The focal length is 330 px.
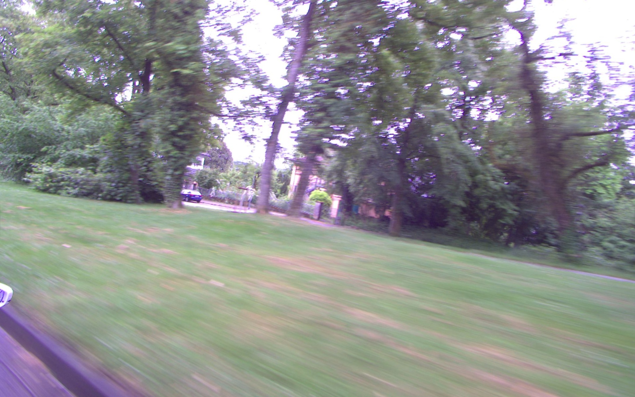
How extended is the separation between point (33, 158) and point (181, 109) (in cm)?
1211

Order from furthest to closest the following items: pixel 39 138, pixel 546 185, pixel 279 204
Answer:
pixel 279 204 → pixel 39 138 → pixel 546 185

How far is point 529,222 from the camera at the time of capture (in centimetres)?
2326

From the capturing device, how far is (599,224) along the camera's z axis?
83.6 ft

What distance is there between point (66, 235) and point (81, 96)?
34.5 ft

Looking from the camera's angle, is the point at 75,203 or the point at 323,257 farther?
the point at 75,203

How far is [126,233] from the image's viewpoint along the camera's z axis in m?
7.40

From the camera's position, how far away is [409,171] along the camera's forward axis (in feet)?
79.6

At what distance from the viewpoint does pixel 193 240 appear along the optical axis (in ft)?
23.8

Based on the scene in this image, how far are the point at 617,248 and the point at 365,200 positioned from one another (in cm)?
1801

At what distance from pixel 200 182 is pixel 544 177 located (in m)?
42.8

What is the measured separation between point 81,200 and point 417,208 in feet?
75.2

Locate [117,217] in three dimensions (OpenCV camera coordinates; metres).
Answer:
(-5.99, 0.28, 9.71)

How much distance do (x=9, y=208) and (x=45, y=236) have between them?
16.8 feet

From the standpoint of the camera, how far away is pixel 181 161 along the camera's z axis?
12.4 m

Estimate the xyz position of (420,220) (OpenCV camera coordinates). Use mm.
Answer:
(9202, 1128, 29561)

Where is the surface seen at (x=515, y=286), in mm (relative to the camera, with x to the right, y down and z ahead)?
(3153, 1214, 5248)

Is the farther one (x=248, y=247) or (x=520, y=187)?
(x=520, y=187)

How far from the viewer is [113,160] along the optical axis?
15.2m

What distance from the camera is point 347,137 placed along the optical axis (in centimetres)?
1229

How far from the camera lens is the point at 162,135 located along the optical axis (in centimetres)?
1251

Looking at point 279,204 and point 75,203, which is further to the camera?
point 279,204

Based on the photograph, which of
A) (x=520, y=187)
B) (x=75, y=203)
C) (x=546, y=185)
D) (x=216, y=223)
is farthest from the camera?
(x=520, y=187)
